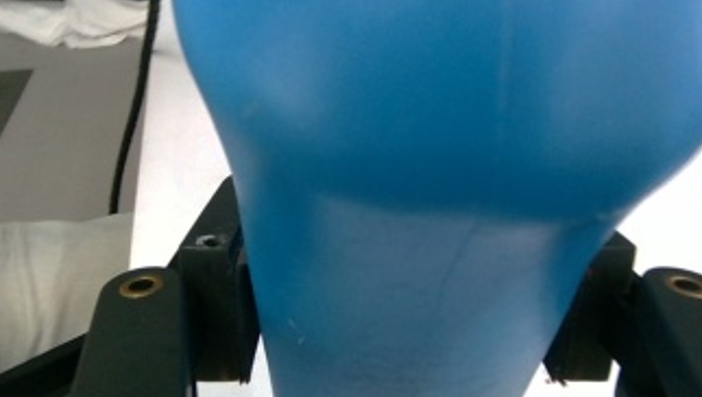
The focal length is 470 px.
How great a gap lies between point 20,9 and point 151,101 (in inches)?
71.86

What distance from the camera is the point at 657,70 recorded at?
40 millimetres

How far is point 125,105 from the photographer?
1.478 metres

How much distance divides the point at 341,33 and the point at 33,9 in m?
2.202

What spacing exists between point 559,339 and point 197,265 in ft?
0.201

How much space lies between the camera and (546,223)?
0.046 metres

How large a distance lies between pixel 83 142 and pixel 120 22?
65.2cm

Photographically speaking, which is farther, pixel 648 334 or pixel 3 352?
pixel 3 352

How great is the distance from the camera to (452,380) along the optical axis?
0.073 m

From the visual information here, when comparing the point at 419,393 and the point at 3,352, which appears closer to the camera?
the point at 419,393

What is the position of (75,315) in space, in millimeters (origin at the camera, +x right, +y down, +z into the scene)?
(-250, 106, 425)

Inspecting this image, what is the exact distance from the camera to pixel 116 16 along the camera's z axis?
5.711 feet

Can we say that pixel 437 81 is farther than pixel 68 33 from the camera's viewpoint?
No

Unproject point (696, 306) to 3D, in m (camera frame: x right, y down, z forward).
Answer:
(0.047, 0.015, 0.066)

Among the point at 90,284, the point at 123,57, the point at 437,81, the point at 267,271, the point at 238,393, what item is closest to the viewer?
the point at 437,81

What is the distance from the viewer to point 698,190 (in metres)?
0.353

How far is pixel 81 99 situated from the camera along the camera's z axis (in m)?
1.494

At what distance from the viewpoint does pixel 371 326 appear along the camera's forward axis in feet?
0.206

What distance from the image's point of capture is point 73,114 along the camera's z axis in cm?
143.6

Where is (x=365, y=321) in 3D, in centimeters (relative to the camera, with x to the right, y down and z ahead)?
(0.2, 1.6, 6.2)

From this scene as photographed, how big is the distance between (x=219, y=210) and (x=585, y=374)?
0.070 m

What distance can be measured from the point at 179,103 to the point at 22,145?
1234 millimetres

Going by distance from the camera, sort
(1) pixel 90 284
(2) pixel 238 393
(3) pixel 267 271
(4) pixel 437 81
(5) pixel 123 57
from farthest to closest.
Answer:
(5) pixel 123 57, (1) pixel 90 284, (2) pixel 238 393, (3) pixel 267 271, (4) pixel 437 81
